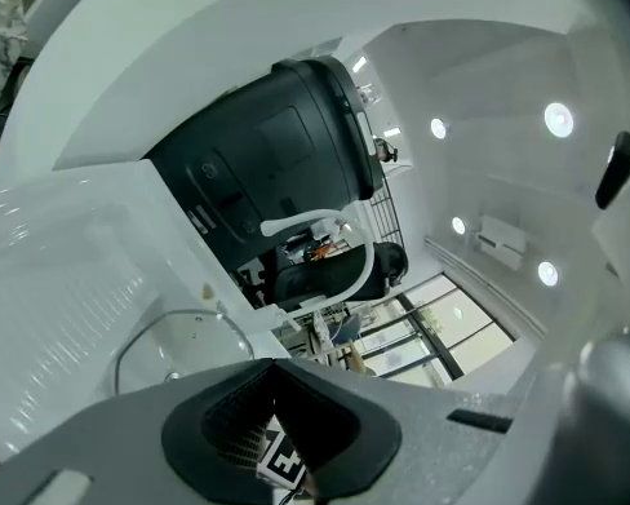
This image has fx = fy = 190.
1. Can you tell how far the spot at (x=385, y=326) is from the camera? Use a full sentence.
The spot at (x=385, y=326) sits 570.6 centimeters from the camera.
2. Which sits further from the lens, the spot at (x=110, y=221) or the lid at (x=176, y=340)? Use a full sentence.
Of the lid at (x=176, y=340) and the spot at (x=110, y=221), the one farther from the camera is the lid at (x=176, y=340).
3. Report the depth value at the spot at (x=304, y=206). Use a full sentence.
The camera is separated from the spot at (x=304, y=206) by 68.4 centimeters.
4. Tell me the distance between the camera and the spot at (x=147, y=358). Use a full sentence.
The image puts the spot at (x=147, y=358) at a depth of 24.6 centimeters.
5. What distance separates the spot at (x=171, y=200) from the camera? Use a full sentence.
The z-distance from the camera to the spot at (x=171, y=200) is 35.1 centimeters.
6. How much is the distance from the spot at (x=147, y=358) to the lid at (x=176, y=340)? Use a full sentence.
From the spot at (x=147, y=358) to the lid at (x=176, y=340) it is 7.0 centimeters.
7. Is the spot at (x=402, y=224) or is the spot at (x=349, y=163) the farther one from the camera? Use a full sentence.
Comparing the spot at (x=349, y=163) and the spot at (x=402, y=224), the more distant object is the spot at (x=402, y=224).
